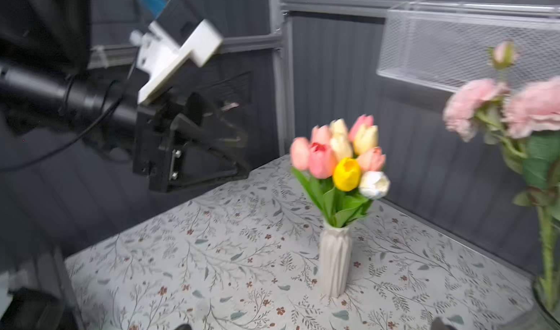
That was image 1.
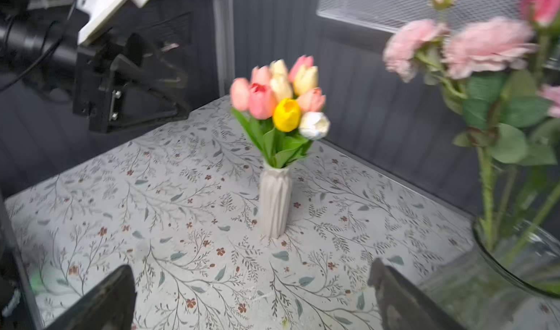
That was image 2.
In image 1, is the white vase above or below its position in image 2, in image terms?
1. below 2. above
1.
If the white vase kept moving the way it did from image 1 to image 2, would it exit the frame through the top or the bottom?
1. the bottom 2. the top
2.
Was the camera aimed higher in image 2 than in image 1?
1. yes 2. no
2.
